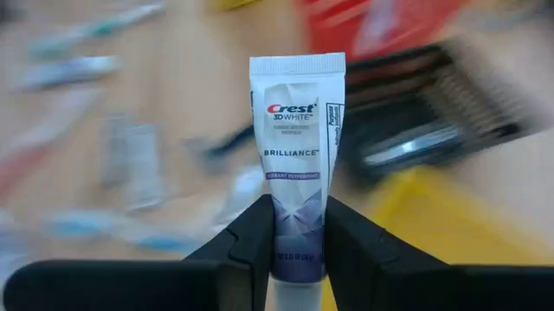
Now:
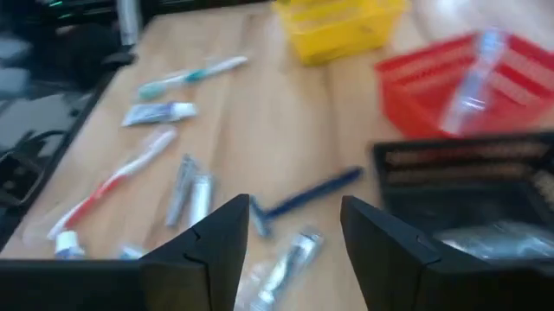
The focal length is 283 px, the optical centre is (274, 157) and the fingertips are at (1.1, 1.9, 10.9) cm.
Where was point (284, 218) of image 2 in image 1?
[231, 153]
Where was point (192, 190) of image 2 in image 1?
[128, 143]
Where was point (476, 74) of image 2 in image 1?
[384, 1]
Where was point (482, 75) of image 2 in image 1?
[389, 0]
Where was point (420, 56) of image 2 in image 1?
out of view
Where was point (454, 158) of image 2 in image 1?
[372, 77]
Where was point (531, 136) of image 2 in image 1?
[429, 49]
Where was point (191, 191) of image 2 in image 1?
[127, 144]
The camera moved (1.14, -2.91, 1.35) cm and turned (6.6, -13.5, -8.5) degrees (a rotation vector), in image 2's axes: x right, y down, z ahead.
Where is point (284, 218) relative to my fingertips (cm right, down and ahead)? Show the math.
In image 1: (231, 153)
Lens distortion: small
Corrected for the turn = (231, 153) rotated by (-6.6, 13.5, 8.5) degrees = (296, 184)
Shift in y = 184 - 218 = -34 px
Pixels from centre = 184 - 157 = 27 px
Depth = (focal length × move down - pixels from centre × move ahead) / shift = (283 × (-2.91) - 27 × 1.35) / (-34) = (-823.53 - 36.45) / (-34) = -859.98 / (-34) = 25.3 cm
Right of the camera = (x - centre x) × depth / focal length = (284 - 274) × 25.3 / 283 = 0.9 cm
Down from the camera = (y - centre y) × depth / focal length = (218 - 157) × 25.3 / 283 = 5.5 cm
From the fingertips = (right, down, depth) - fingertips = (0.9, 5.5, 25.3) - (1.1, 1.9, 10.9) = (-0.2, 3.6, 14.4) cm
Between the fingers? no
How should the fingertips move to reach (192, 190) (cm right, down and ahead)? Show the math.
In image 1: (128, 143)
Lens distortion: small
Corrected for the turn = (128, 143) rotated by (-6.6, 13.5, 8.5) degrees = (206, 161)
Shift in y = 161 - 190 = -29 px
Pixels from centre = 161 - 157 = 4 px
Depth = (focal length × move down - pixels from centre × move ahead) / shift = (283 × (-2.91) - 4 × 1.35) / (-29) = (-823.53 - 5.4) / (-29) = -828.93 / (-29) = 28.6 cm
Right of the camera = (x - centre x) × depth / focal length = (192 - 274) × 28.6 / 283 = -8.3 cm
Down from the camera = (y - centre y) × depth / focal length = (190 - 157) × 28.6 / 283 = 3.3 cm
From the fingertips = (right, down, depth) - fingertips = (-8.3, 3.3, 28.6) - (1.1, 1.9, 10.9) = (-9.4, 1.4, 17.7) cm
Between the fingers? no
